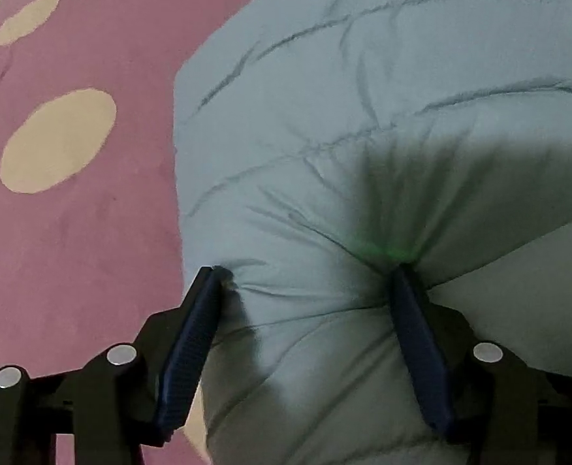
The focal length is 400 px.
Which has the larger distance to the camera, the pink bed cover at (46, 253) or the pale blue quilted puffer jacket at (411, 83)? The pink bed cover sits farther back.
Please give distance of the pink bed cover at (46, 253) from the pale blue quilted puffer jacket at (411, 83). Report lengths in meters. Just about 0.191 meters.
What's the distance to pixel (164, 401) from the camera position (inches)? Somewhere near 2.8 inches.
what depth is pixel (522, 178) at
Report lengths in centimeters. I'd estimate 10.4 centimeters.
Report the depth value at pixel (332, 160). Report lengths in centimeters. Close to 11.5 centimeters.
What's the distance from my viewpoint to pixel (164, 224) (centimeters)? 18.5 centimeters or so.
